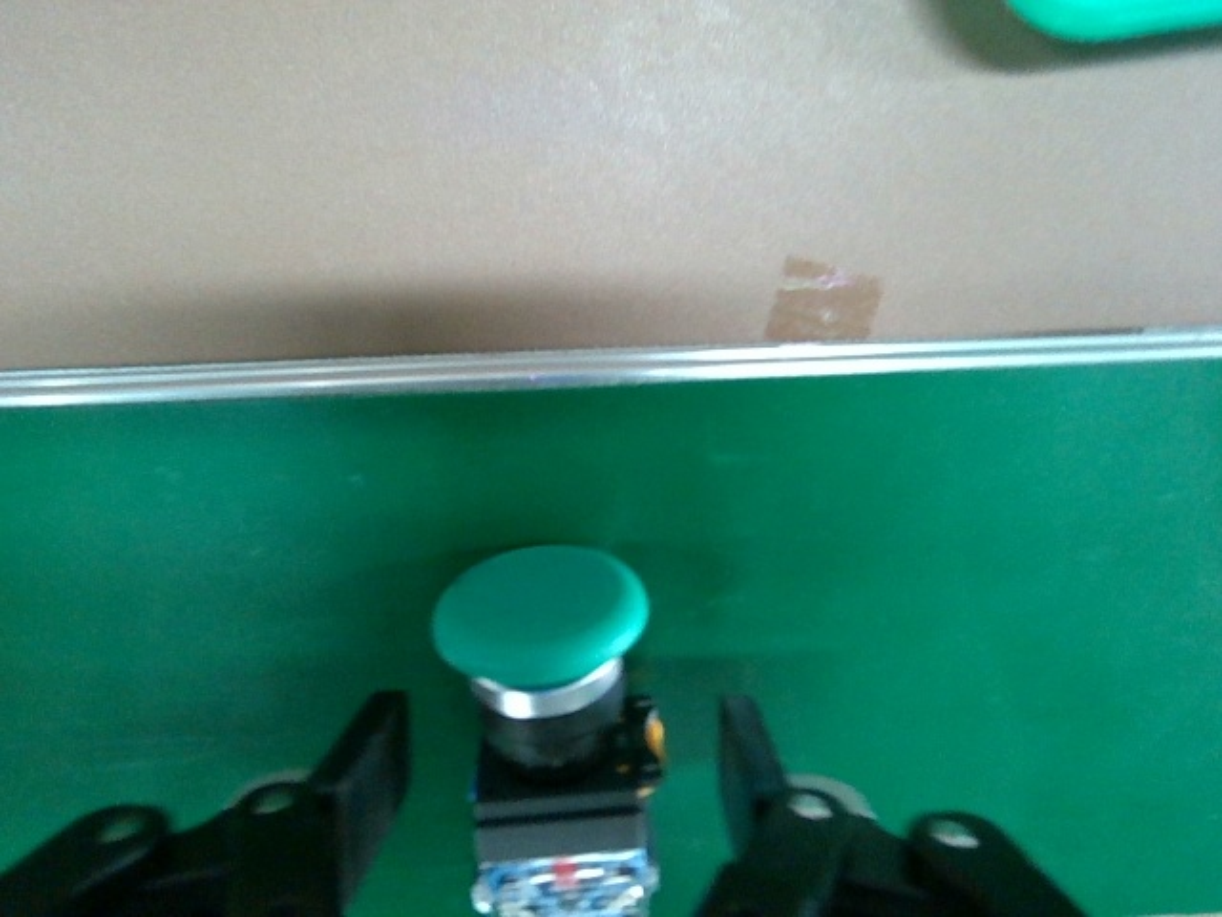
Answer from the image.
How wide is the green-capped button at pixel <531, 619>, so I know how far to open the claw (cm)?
About 4.1 centimeters
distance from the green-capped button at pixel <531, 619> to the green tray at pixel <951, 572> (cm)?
About 9.1 centimeters
